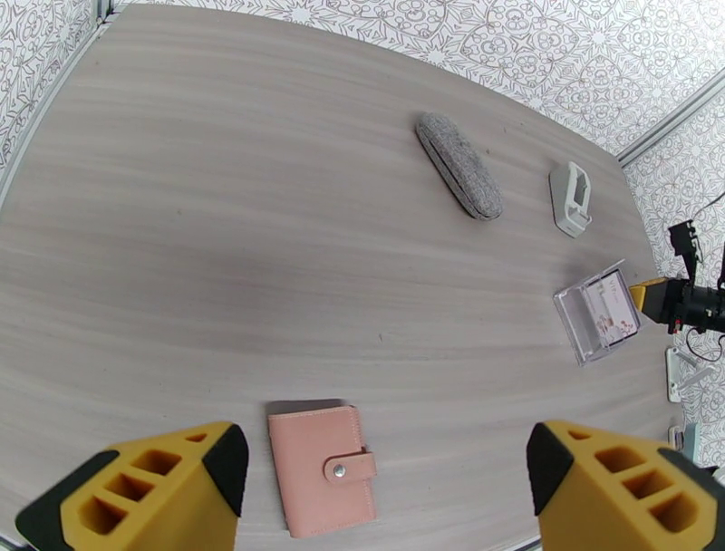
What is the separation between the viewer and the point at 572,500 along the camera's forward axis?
0.064 meters

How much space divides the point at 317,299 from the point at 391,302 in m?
0.073

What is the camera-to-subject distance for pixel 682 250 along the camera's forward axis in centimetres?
37.7

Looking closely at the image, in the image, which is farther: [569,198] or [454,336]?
[569,198]

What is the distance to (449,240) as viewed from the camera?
43.0 cm

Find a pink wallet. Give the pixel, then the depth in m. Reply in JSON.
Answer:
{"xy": [321, 471], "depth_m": 0.261}

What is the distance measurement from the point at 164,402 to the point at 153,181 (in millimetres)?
201

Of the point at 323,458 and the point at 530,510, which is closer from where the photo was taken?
the point at 323,458

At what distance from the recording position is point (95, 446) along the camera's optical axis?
202 millimetres

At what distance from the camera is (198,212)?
0.317m

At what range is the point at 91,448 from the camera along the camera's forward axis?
19.9 centimetres

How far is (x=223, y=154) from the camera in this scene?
350 millimetres

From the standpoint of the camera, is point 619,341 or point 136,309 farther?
point 619,341

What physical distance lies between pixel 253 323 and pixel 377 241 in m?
0.152

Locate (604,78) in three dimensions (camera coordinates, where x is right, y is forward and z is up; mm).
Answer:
(464, 589, 381)

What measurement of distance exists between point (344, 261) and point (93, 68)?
40.6cm

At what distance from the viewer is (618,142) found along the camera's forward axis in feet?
2.493

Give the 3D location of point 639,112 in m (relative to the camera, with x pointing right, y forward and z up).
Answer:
(0.617, 0.663, 0.358)
